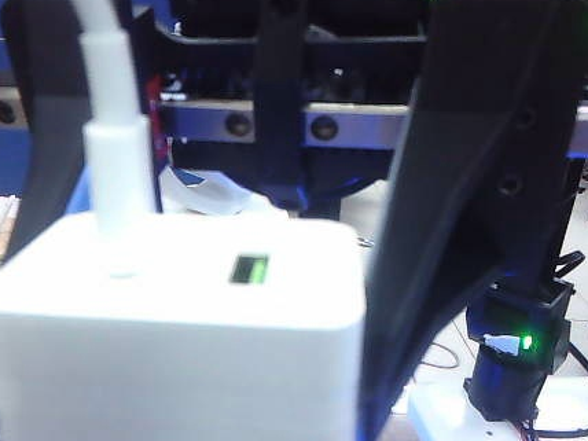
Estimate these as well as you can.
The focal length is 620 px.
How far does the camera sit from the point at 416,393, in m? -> 0.63 metres
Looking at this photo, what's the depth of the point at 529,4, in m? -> 0.10 metres
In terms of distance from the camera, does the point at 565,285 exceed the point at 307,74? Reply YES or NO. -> YES
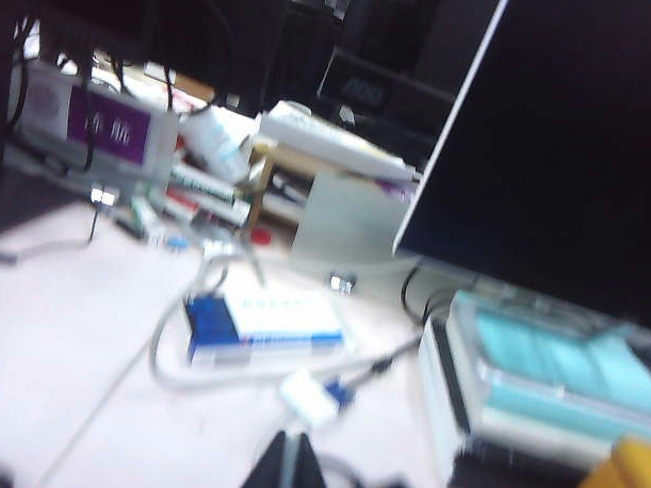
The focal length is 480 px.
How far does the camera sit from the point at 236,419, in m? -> 0.48 metres
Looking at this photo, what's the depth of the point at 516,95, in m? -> 0.41 metres
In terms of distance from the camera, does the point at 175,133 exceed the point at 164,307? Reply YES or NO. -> YES
